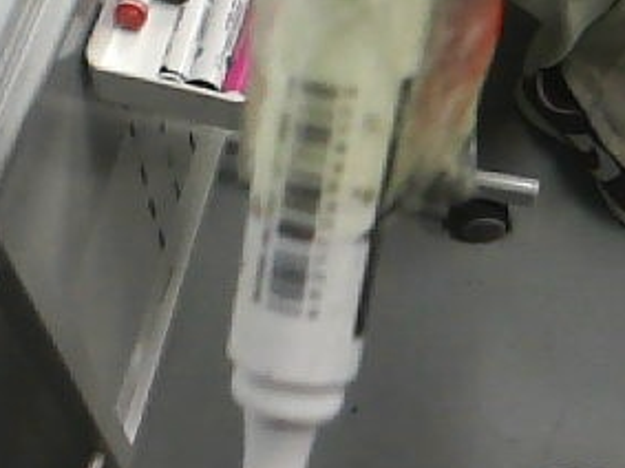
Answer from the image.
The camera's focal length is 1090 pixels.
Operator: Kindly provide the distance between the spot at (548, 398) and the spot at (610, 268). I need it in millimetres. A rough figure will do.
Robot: about 175 mm
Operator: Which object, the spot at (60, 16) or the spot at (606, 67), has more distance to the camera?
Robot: the spot at (606, 67)
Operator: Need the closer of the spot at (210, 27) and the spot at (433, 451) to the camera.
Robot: the spot at (210, 27)
